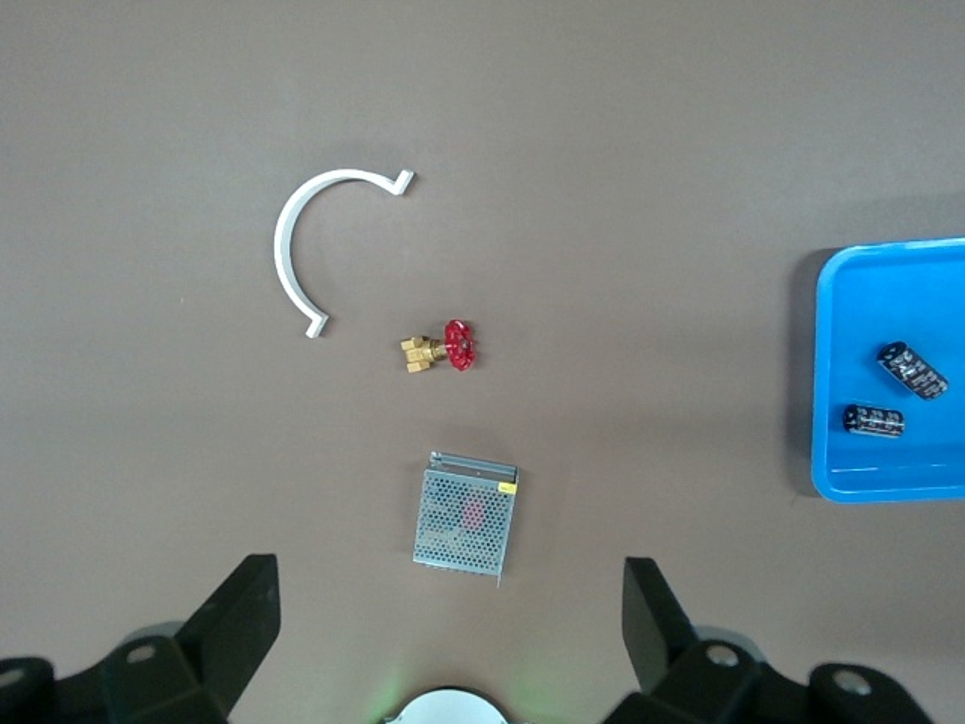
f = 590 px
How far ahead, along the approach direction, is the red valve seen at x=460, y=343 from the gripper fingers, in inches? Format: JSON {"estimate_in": 16.8}
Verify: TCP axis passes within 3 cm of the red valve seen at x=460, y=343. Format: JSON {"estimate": false}
